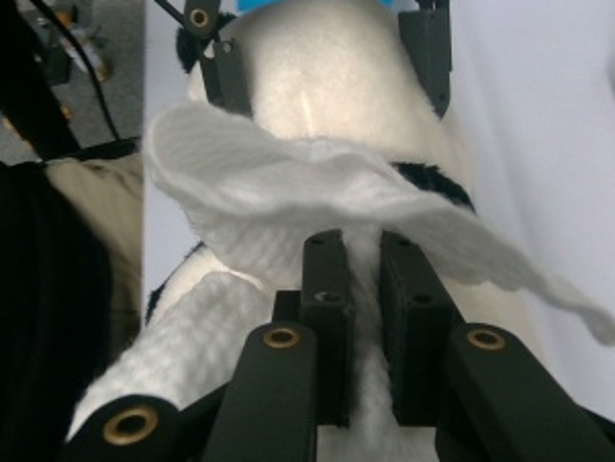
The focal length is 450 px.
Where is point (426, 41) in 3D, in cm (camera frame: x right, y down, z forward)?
(4.2, -6.8, 15.8)

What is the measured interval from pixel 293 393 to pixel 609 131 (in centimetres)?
31.2

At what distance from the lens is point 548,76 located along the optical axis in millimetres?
306

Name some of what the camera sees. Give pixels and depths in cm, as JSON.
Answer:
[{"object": "white wipe", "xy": [289, 180], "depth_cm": 14.0}]

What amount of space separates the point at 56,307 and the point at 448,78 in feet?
1.07

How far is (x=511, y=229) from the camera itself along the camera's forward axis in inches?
10.57

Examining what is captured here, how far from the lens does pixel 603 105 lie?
293 millimetres

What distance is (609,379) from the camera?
231mm

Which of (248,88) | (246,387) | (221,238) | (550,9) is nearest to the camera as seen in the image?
(246,387)

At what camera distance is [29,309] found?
0.33 m

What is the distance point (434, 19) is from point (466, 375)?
5.16 inches

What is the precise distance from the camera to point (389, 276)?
0.09 meters

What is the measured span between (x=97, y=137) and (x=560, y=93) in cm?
114.5

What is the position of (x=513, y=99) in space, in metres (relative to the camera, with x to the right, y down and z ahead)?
(0.142, -0.090, 0.302)

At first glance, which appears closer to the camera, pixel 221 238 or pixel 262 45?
pixel 221 238

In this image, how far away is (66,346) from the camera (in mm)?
343

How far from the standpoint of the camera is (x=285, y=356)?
2.70 inches

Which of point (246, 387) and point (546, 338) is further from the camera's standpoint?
point (546, 338)
